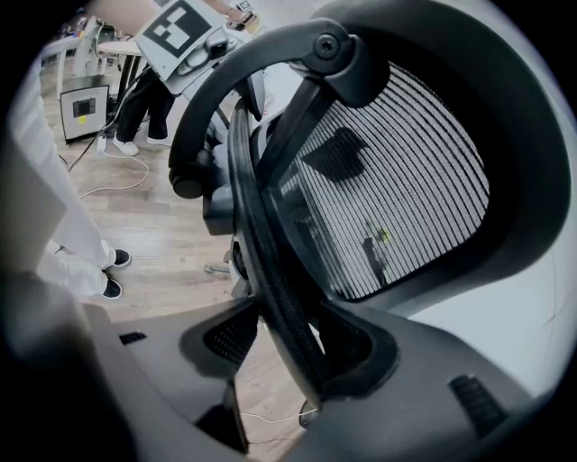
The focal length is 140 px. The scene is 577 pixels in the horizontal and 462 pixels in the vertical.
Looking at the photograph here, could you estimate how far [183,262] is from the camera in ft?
2.25

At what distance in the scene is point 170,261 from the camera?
63.3 centimetres

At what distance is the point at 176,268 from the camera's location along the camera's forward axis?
64.0cm

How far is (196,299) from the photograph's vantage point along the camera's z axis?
0.65 m

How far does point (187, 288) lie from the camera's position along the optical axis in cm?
63.9

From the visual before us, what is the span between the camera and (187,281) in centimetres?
65.7

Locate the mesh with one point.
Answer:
(398, 198)

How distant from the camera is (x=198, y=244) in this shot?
794 mm

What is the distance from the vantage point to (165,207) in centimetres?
71.3
